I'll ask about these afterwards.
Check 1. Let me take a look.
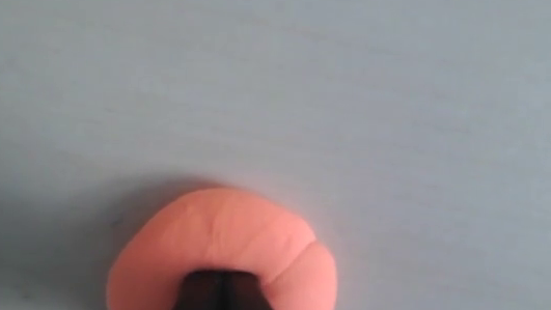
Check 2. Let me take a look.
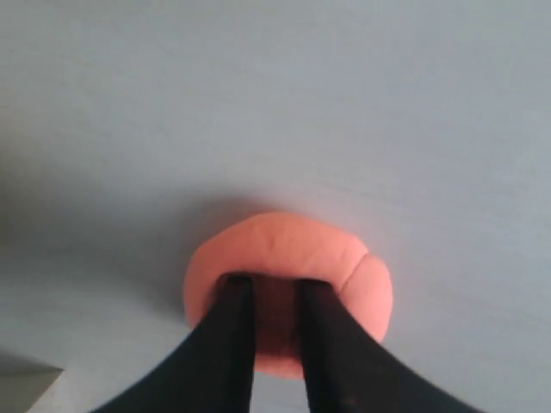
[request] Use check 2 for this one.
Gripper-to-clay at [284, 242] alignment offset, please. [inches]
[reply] 0.0 right, then 0.8 up
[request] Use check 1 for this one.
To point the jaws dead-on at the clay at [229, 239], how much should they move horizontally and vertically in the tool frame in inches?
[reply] 0.0 right, then 0.8 up
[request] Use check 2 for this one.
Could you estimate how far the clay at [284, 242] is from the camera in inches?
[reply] 4.4
